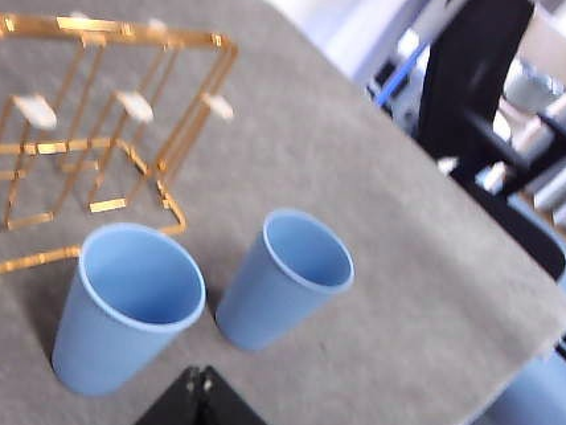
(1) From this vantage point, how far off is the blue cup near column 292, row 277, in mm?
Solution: About 449 mm.
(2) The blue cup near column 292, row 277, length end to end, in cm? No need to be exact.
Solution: 12 cm or so.
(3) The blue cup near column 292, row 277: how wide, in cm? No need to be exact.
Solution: 7 cm
